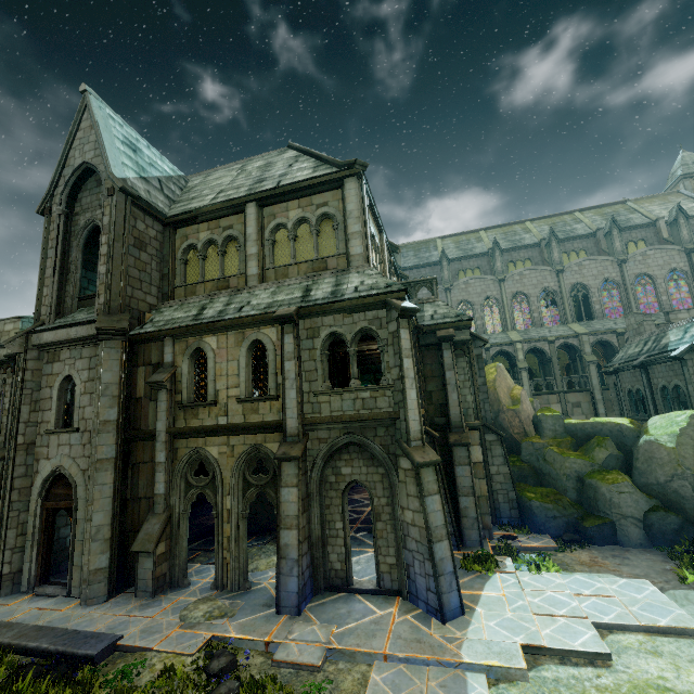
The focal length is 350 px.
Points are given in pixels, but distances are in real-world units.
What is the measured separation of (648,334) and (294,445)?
24.4 meters

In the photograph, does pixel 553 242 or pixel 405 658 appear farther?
pixel 553 242

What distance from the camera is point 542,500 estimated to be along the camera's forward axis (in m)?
13.7

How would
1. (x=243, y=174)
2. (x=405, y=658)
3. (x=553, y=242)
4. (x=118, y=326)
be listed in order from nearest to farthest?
1. (x=405, y=658)
2. (x=118, y=326)
3. (x=243, y=174)
4. (x=553, y=242)

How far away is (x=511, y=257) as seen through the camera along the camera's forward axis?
43844mm

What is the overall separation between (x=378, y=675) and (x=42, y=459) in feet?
42.0

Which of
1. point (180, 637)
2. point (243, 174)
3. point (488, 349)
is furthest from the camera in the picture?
point (488, 349)

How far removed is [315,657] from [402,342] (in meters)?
7.60

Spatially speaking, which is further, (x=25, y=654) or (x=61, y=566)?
(x=61, y=566)

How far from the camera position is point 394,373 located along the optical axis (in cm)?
1009

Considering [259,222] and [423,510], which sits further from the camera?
[259,222]

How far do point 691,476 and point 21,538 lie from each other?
22372 mm

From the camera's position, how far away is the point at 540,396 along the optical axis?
34.5 m

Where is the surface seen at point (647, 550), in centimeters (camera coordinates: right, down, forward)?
(1004, 678, 1158)

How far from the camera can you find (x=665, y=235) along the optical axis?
1531 inches

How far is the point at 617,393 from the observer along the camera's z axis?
24625mm

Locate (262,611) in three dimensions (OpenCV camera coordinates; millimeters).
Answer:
(-2231, 7009, 9211)

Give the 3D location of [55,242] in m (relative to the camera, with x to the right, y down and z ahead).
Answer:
(-11.59, -4.17, 13.81)

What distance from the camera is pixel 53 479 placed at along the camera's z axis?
12039 mm

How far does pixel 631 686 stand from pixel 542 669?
141cm

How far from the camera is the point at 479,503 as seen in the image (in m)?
13.5

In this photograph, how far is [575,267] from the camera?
38.5m

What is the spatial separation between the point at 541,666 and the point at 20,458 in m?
16.4
